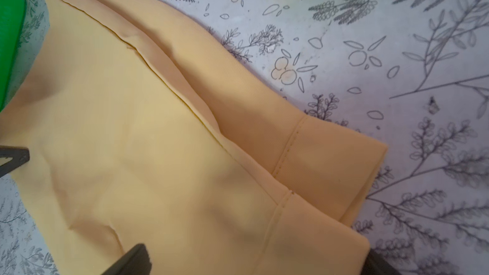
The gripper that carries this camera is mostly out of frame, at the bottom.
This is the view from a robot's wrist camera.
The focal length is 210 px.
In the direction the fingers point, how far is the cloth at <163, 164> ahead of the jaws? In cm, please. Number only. 6.4
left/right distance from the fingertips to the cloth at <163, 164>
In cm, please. left 6.3
